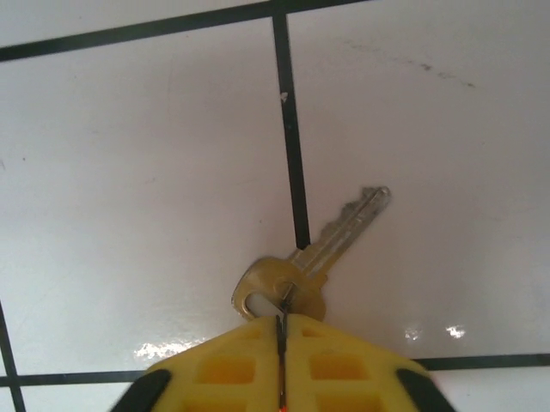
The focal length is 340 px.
Looking through the camera, the key located at [344, 229] is about 0.092 meters away.
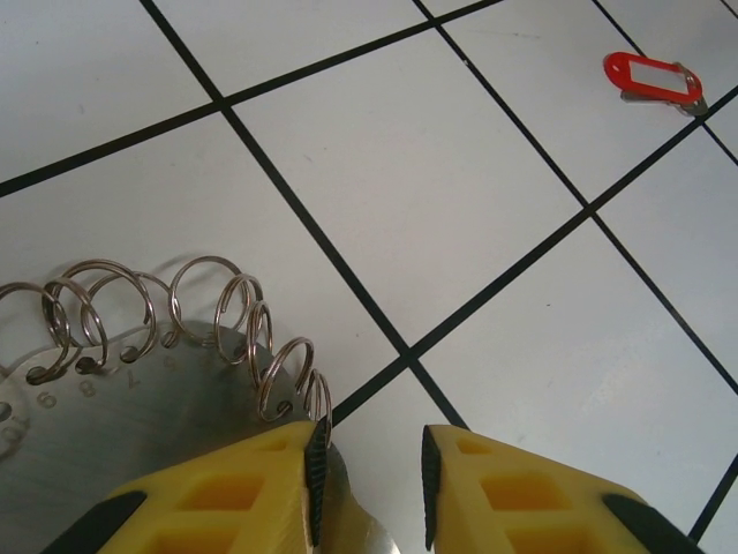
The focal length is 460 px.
Looking through the camera, the round steel plate located at [128, 416] is about 0.110 meters away.
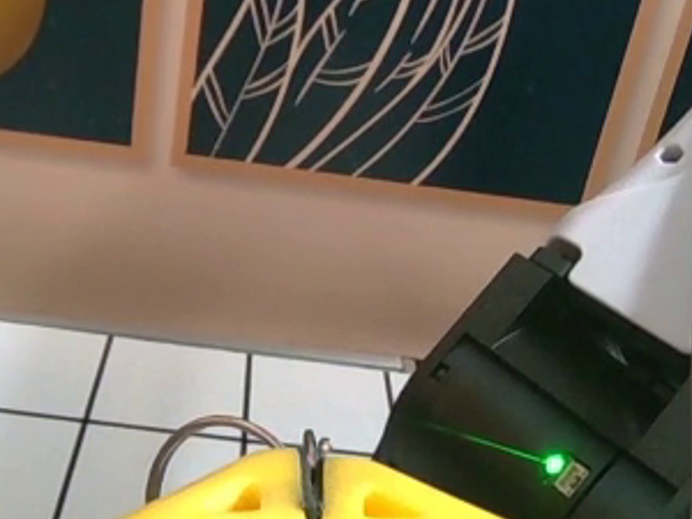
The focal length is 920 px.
Looking through the camera, the spot at pixel [474, 215] is about 0.724 meters away.
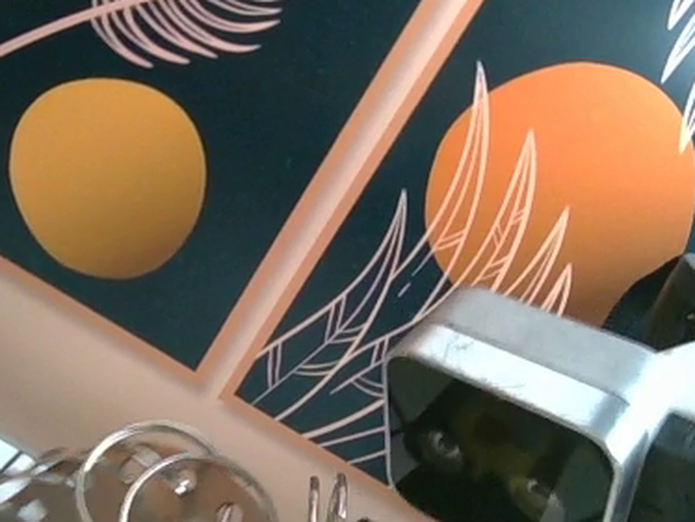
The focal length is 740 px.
Looking through the camera, the spot at pixel [469, 279] is about 0.663 meters away.
